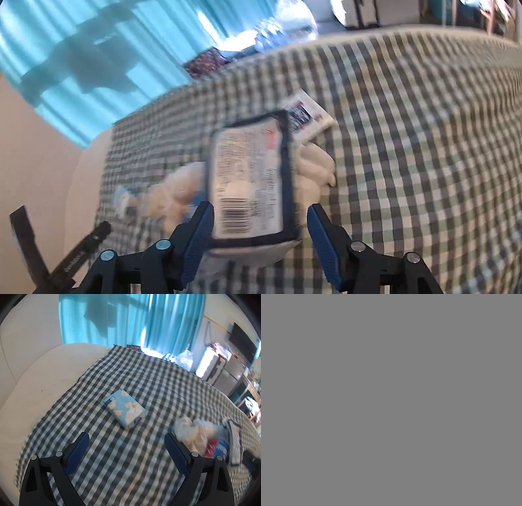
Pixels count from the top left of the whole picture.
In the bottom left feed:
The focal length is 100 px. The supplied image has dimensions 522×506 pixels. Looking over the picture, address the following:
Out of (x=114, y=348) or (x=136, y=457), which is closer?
(x=136, y=457)

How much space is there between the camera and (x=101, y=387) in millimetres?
232

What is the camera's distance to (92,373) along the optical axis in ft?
0.83

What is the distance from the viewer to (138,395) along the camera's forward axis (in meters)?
0.23

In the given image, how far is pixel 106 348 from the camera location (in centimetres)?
32.8

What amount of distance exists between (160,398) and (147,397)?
0.098ft

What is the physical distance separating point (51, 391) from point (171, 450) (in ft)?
0.99

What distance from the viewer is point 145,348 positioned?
5.657 feet

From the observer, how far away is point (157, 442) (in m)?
0.17

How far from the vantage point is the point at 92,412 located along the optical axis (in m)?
0.20

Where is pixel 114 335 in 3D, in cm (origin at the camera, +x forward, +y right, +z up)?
(83.1, -12.5, 71.2)

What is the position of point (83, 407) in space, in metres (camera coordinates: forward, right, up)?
(0.204, -0.095, -0.004)

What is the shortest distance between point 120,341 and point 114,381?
3.301ft

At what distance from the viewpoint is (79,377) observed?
0.25 metres

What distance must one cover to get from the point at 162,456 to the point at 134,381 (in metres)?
0.18

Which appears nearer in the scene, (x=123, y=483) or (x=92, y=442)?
(x=123, y=483)

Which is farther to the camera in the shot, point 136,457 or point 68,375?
point 68,375
